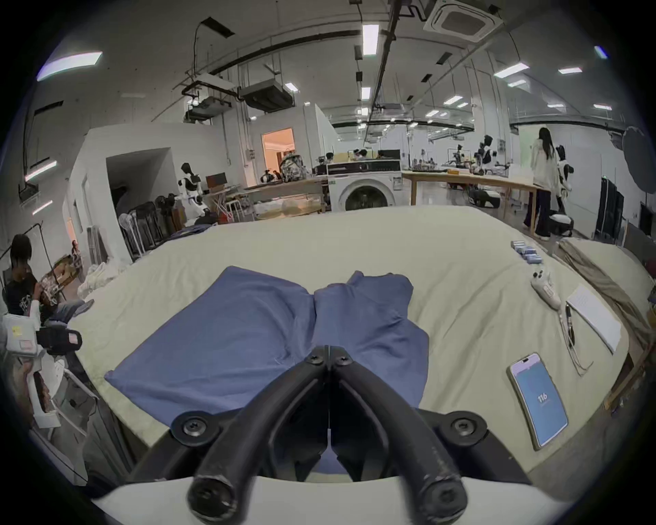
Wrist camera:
distance from camera to the spot at x=221, y=164 = 520 cm
true distance the spot at x=470, y=191 to the spot at x=387, y=112 = 554 cm
camera depth of the spot at x=305, y=105 = 492 cm
the spot at x=436, y=251/the spot at x=382, y=314 farther from lens = the spot at x=436, y=251
farther from camera (the spot at x=387, y=112 vs the spot at x=470, y=191) = the spot at x=387, y=112
range to the spot at x=175, y=219 = 383 cm
